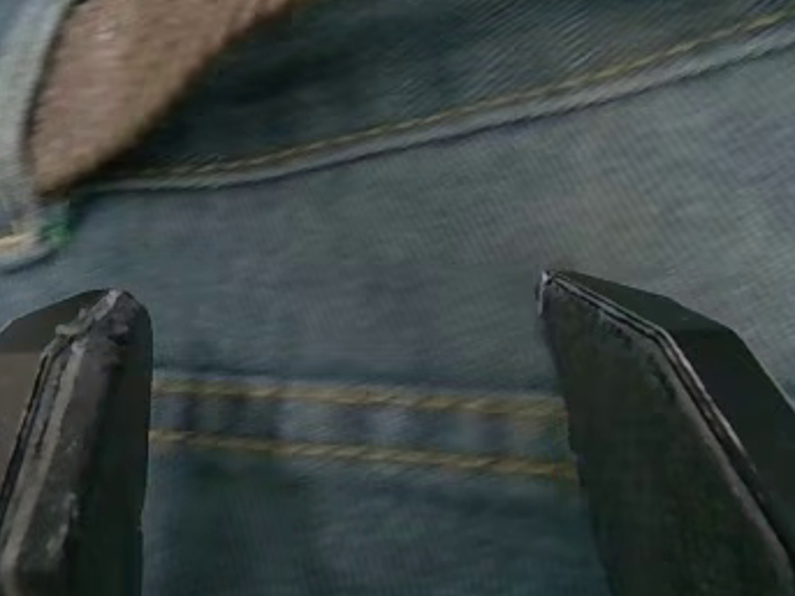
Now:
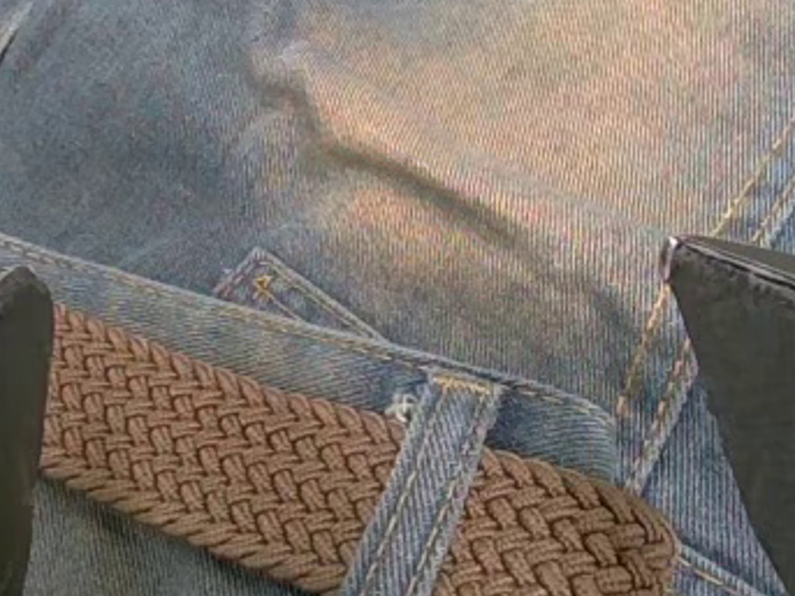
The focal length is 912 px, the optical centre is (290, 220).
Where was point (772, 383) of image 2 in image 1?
on the gripper
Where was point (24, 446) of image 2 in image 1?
on the gripper
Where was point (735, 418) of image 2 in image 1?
on the gripper
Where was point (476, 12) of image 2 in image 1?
out of view
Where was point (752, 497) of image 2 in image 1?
on the gripper
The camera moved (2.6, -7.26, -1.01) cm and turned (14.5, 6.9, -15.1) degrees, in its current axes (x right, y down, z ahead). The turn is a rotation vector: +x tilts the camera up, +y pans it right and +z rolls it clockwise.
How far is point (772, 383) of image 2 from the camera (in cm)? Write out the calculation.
Match in image 1: it moves with the camera, so can't triangulate
Depth by eye ~ 8.1 cm
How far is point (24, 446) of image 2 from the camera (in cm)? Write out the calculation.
Match in image 1: it moves with the camera, so can't triangulate
Depth by eye ~ 8.5 cm
